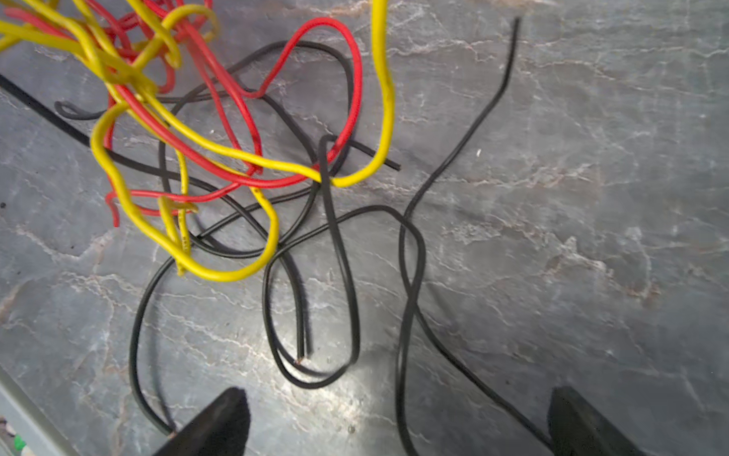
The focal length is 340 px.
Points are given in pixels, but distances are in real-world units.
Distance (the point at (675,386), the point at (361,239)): 13.6 cm.
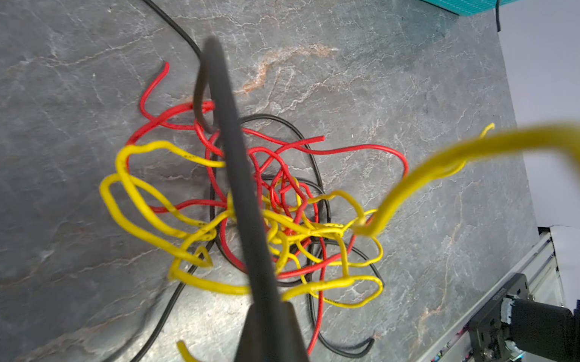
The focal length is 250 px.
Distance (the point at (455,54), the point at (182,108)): 44.2 cm.
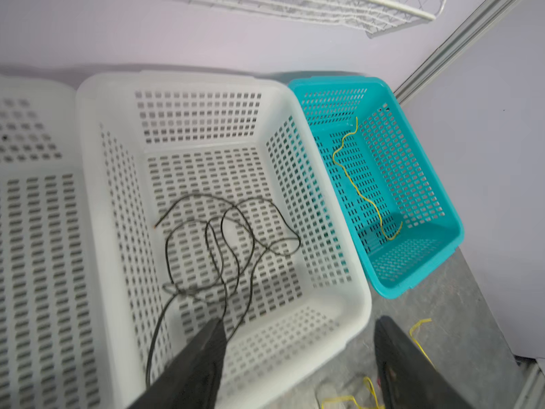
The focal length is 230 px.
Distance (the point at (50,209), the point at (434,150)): 78.7 cm.
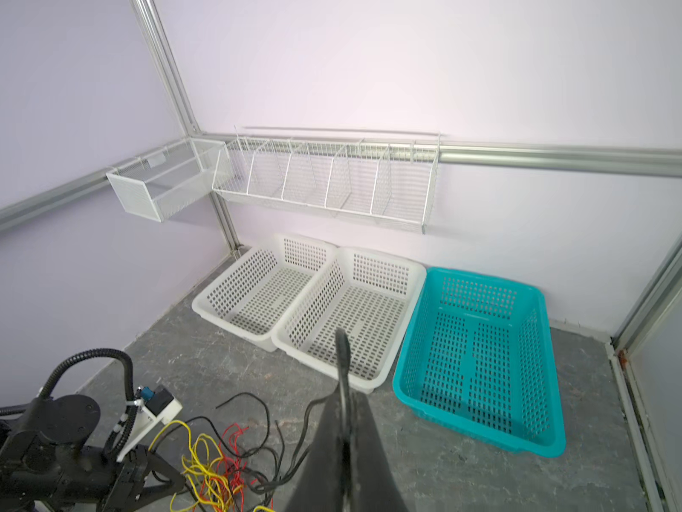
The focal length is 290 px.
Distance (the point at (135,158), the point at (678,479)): 128.8 cm.
